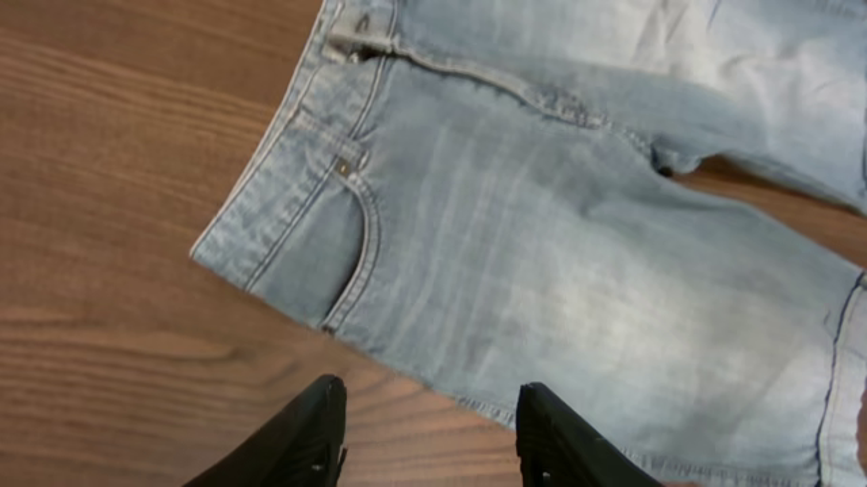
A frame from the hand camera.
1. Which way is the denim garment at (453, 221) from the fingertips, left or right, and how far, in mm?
13mm to the right
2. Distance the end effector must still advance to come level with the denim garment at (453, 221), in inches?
8.8in
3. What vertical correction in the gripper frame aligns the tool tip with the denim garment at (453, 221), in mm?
53mm down
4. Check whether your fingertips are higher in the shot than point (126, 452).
yes
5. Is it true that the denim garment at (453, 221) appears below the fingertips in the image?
no
